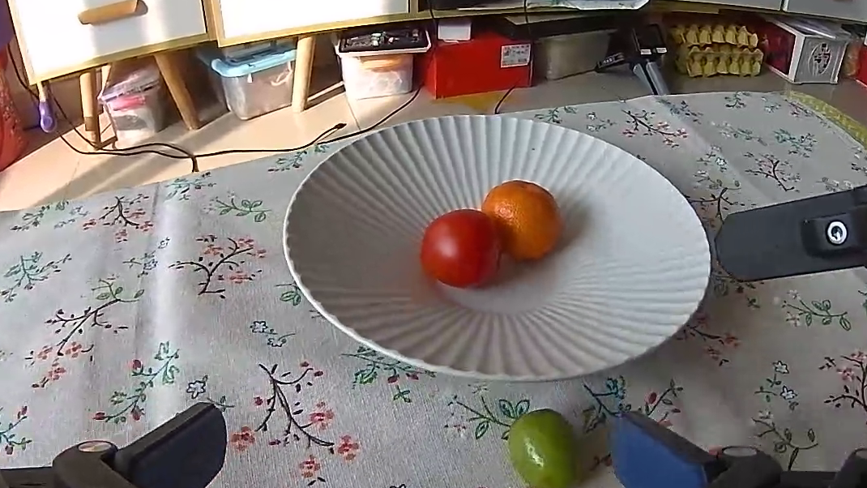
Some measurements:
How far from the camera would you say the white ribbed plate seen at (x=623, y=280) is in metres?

0.283

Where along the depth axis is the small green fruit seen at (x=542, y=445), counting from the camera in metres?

0.215

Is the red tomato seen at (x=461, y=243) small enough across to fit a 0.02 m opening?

No.

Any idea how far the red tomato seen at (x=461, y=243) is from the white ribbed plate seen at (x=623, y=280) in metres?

0.082

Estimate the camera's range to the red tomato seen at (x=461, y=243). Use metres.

0.281

